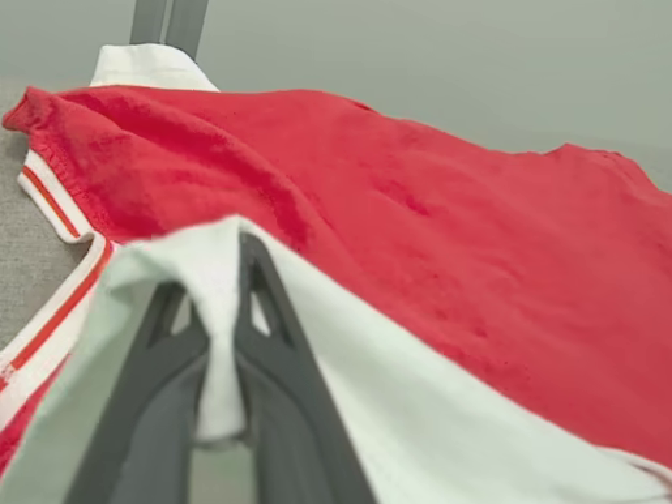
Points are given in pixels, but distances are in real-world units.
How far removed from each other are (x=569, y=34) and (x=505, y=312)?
0.68 m

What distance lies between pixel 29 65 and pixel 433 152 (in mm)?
474

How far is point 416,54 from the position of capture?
803 mm

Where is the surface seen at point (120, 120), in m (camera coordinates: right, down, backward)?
(-0.097, -0.061, -0.276)

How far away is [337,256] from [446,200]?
3.95 inches

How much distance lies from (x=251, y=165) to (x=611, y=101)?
0.83m

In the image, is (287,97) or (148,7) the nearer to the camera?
(287,97)

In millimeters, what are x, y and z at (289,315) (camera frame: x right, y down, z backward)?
(-6, 8, -87)

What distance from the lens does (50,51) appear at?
2.050 feet

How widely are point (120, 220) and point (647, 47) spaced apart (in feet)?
2.92

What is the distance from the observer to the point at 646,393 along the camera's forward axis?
296mm

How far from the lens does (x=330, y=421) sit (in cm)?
7.3

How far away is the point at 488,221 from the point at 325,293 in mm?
253

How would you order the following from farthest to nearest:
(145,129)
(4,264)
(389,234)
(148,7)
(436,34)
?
(436,34), (148,7), (389,234), (145,129), (4,264)

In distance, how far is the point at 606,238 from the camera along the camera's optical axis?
0.39 metres

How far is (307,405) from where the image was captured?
73 mm

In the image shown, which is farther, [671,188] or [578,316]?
[671,188]

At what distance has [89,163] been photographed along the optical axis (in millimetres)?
256

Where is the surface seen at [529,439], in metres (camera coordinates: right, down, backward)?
(0.036, 0.035, -0.133)

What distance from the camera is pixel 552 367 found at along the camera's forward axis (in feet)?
0.92

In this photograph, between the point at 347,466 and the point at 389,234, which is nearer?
the point at 347,466

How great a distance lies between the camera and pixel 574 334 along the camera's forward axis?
0.31 metres

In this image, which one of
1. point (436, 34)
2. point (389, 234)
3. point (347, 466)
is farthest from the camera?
point (436, 34)
